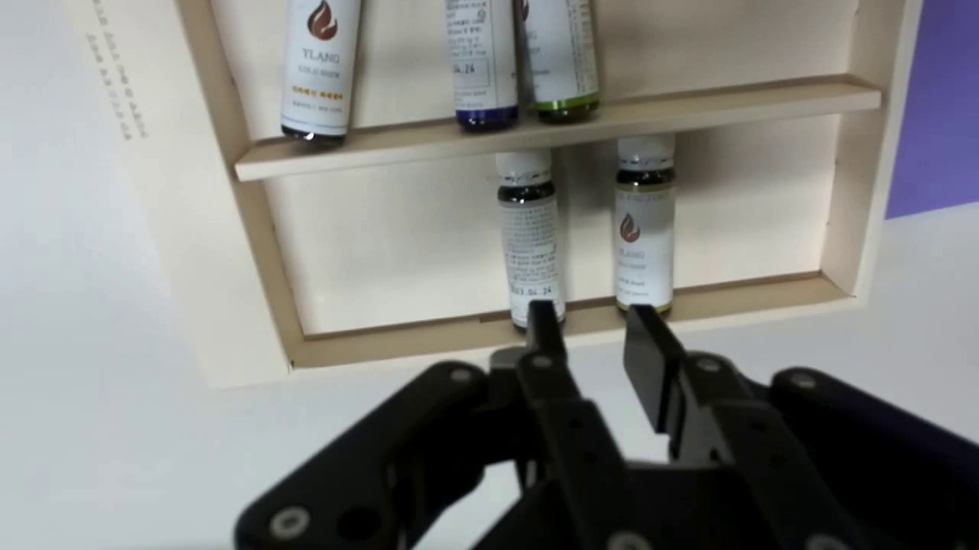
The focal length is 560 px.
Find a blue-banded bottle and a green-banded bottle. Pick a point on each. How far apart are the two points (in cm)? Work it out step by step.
Blue-banded bottle: pixel (483, 53), depth: about 19.6 cm
Green-banded bottle: pixel (565, 58), depth: about 20.1 cm
Gap in the image plane: about 2.9 cm
Depth gap = 20.1 - 19.6 = 0.5 cm
Total distance = sqrt(gap in the image plane^2 + depth gap^2) = sqrt(2.9^2 + 0.5^2) = 2.9 cm
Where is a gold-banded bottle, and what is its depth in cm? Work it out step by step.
Location: (647, 245)
Opposite edges: (613, 223), (674, 223)
Size in pixels = 674 - 613 = 61 px
Physical size: about 2.4 cm
Depth = focal length * physical size / size in pixels = 560 * 2.4 / 61 = 22.0 cm
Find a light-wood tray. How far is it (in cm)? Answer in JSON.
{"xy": [391, 251], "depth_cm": 24.7}
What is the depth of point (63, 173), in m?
0.224
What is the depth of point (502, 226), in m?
0.239
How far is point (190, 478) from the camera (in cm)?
28.8
